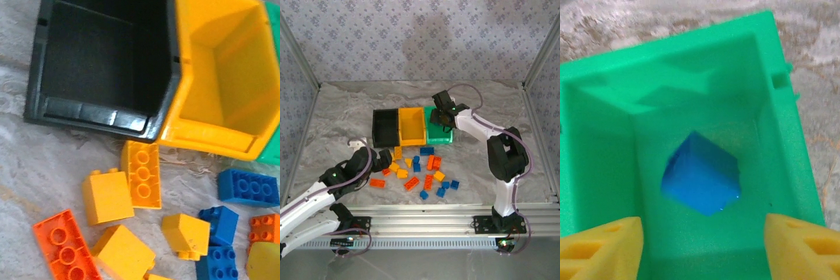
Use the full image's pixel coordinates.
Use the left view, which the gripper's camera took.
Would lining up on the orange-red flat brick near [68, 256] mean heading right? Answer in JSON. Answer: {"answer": false}
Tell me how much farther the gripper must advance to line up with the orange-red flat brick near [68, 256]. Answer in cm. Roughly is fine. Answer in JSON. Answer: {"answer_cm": 9}
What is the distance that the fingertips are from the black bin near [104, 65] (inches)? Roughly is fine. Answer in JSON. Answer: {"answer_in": 10}
